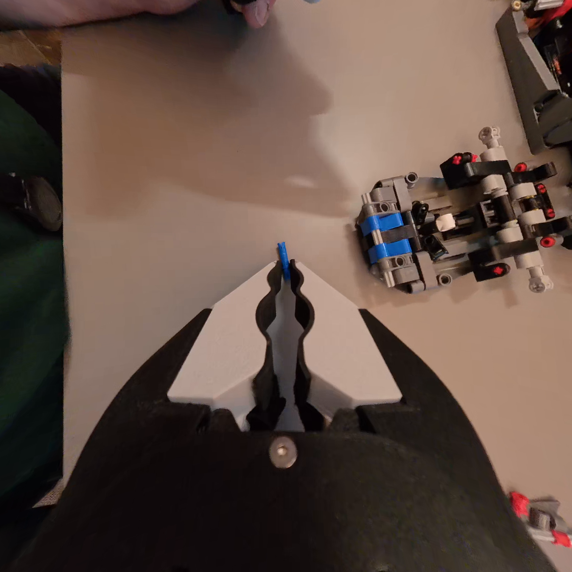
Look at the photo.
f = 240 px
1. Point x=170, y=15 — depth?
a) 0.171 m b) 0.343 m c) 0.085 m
a
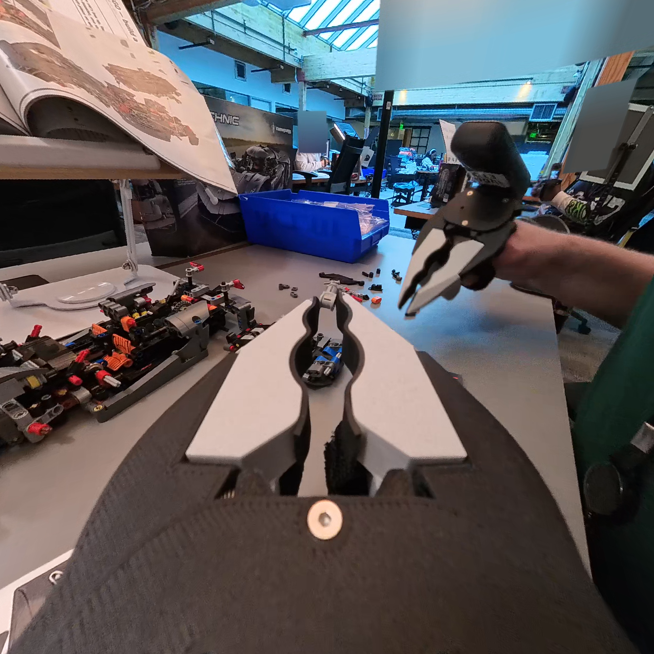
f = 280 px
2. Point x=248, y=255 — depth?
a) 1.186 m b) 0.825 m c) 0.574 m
c
